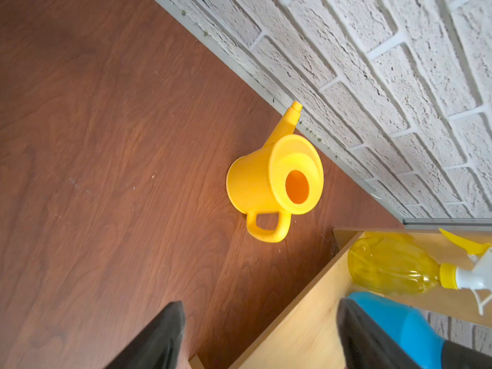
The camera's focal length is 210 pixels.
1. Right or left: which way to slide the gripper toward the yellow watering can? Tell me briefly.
My answer: right.
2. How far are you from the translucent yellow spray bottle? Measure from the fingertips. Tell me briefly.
307 millimetres in a straight line.
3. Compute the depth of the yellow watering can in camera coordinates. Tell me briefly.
242 millimetres.
